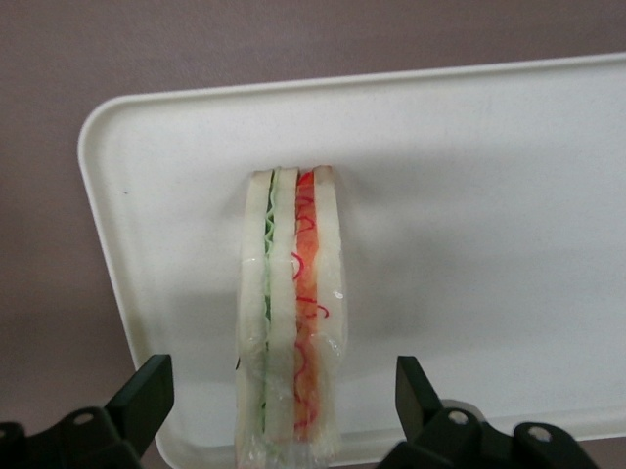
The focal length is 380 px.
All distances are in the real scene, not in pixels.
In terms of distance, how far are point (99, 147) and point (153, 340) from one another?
127 mm

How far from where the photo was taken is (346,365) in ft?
0.872

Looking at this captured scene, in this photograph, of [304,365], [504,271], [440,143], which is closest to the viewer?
[304,365]

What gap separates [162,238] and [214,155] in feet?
0.201

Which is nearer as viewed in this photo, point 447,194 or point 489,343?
point 447,194

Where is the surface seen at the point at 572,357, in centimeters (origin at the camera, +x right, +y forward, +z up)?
(18.7, 27.3, -8.5)

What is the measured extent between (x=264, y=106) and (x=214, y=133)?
0.105ft

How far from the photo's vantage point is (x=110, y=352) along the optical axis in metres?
0.257

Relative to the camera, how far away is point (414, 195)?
0.232 meters

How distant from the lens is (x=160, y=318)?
0.813 feet

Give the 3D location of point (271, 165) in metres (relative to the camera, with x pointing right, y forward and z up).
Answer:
(-0.026, 0.223, 0.043)

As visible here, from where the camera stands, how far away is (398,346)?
0.263 meters

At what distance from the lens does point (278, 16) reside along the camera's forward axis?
200 mm

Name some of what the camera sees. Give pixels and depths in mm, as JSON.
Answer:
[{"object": "sandwich", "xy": [292, 313], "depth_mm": 177}]

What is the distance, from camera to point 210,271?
9.45 inches

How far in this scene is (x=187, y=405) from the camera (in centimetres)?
27.0

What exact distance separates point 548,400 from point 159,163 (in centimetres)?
31.9

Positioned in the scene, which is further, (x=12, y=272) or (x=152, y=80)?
(x=12, y=272)
